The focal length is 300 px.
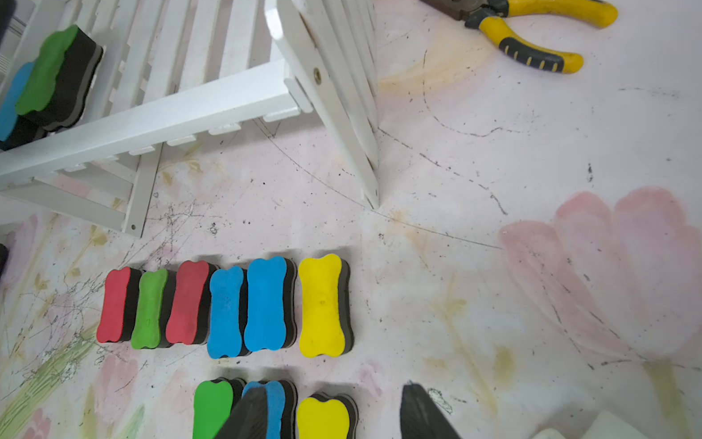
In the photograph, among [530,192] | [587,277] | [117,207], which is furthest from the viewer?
[117,207]

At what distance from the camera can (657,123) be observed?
0.708ft

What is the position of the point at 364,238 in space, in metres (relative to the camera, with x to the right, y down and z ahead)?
(0.010, 0.015, 0.253)

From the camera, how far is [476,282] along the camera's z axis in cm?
21.7

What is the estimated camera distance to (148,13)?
220mm

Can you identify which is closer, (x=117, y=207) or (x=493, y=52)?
(x=493, y=52)

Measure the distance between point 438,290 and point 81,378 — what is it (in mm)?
384

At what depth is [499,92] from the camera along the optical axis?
258mm

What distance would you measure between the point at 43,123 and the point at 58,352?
0.277 meters

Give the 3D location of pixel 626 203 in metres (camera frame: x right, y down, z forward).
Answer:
(0.176, -0.009, 0.206)

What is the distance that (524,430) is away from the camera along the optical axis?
18.3 cm

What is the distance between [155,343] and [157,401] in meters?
0.053

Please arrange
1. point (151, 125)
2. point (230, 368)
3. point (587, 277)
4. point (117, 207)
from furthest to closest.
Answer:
point (117, 207) → point (230, 368) → point (587, 277) → point (151, 125)

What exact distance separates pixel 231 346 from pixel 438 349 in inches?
6.37

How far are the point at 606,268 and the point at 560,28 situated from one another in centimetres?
18.3

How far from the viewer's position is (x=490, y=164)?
24.1 centimetres

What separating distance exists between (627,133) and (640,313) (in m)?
0.112

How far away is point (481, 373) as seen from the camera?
0.199 metres

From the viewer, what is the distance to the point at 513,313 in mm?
204

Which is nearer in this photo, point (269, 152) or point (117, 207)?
point (269, 152)

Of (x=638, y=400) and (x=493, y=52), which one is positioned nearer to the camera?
(x=638, y=400)

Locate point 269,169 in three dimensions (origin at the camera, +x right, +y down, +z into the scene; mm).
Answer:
(-86, -48, 309)

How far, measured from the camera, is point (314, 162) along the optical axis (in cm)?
29.4
